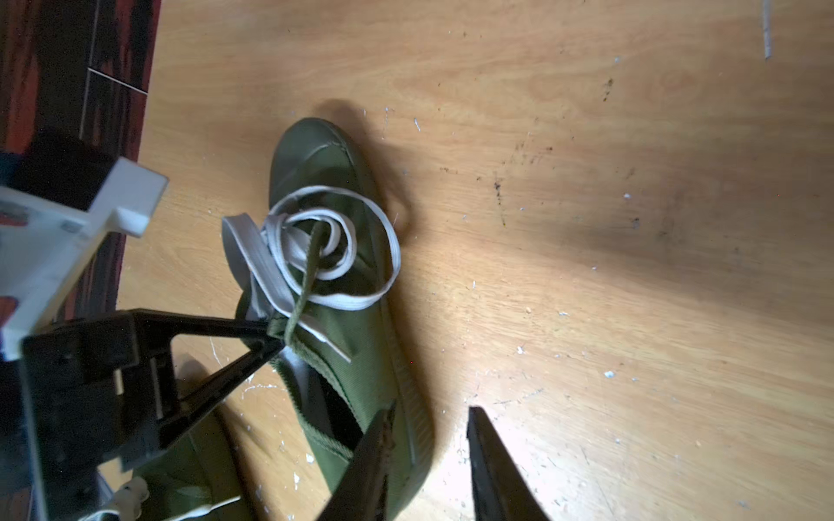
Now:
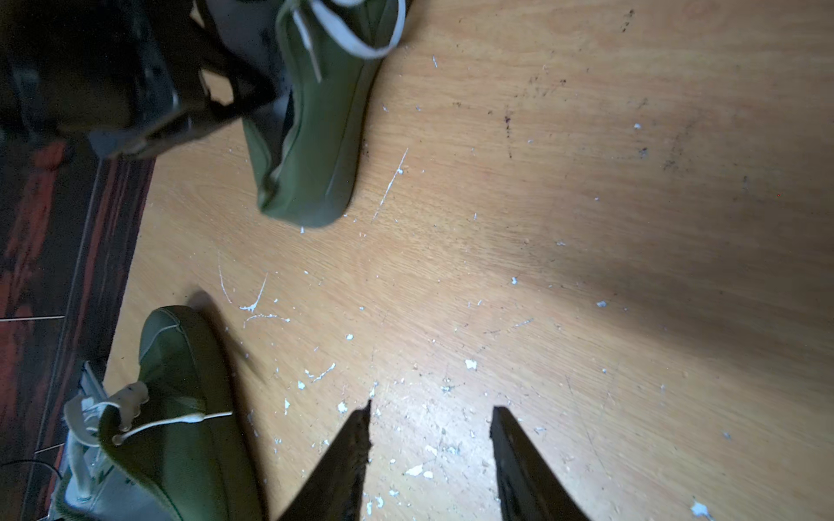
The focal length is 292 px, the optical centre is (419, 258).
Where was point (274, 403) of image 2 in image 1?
[283, 477]
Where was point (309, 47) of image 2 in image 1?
moved
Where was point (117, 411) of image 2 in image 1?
[117, 518]
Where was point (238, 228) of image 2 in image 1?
[226, 294]
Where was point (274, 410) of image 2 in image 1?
[283, 484]
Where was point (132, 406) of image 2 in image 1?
[131, 507]
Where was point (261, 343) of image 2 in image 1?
[263, 414]
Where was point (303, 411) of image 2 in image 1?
[315, 486]
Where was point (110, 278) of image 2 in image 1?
hidden
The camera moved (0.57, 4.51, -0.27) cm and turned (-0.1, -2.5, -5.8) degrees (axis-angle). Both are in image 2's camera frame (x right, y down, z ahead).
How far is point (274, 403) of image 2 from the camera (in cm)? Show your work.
Match in image 1: (283, 477)
Lens distortion: small, but non-square pixels can throw off triangulation
Depth ~ 27.1 cm
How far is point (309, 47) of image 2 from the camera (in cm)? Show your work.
Match in image 1: it moved, so can't triangulate
Depth ~ 18.4 cm
